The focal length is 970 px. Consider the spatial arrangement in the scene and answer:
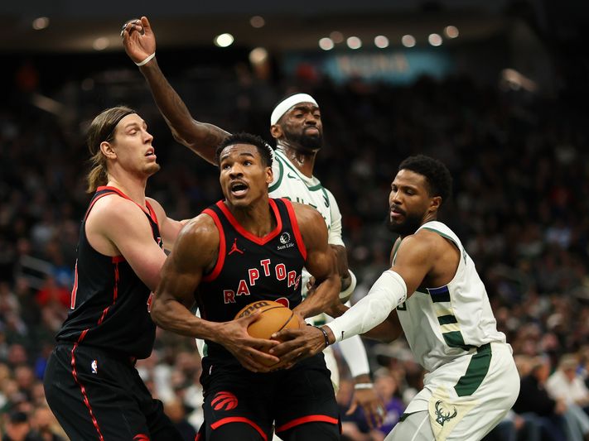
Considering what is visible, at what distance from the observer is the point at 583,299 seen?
1841 centimetres

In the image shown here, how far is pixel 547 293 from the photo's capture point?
717 inches

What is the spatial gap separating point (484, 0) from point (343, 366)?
13441 millimetres

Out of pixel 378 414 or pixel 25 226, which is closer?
pixel 378 414

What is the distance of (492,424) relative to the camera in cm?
567

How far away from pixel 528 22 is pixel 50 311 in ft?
53.4

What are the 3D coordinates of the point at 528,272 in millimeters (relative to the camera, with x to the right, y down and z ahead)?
(4512, 1005, 18689)

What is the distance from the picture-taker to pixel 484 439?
34.8ft

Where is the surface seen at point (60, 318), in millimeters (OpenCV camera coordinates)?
(-3415, 1424, 14120)

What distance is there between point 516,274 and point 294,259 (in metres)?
14.3

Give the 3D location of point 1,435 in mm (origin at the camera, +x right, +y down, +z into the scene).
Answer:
(-3160, 2321, 10441)

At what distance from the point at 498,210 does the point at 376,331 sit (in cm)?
1517

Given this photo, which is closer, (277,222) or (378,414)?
(277,222)

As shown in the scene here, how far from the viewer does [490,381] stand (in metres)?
5.60

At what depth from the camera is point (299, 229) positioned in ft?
16.7

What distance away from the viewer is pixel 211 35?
2634cm

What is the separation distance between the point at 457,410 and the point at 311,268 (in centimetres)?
123

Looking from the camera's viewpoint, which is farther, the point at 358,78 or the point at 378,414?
the point at 358,78

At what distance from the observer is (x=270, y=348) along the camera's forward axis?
4730 millimetres

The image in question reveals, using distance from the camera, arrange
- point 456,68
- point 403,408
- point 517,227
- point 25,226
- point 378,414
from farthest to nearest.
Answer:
point 456,68, point 517,227, point 25,226, point 403,408, point 378,414

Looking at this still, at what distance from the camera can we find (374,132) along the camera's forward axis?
77.6 ft

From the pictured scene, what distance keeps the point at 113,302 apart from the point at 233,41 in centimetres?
2344

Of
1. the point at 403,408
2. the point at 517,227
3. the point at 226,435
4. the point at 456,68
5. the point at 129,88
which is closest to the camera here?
the point at 226,435
